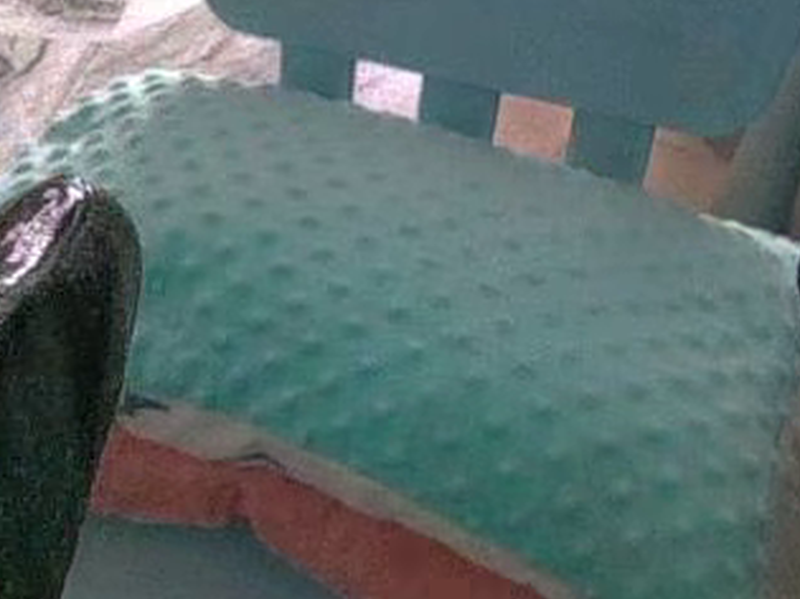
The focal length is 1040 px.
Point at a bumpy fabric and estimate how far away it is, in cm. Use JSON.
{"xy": [554, 356], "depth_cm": 45.1}
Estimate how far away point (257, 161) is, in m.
0.538
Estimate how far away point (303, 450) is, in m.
0.465
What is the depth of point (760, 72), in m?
0.566
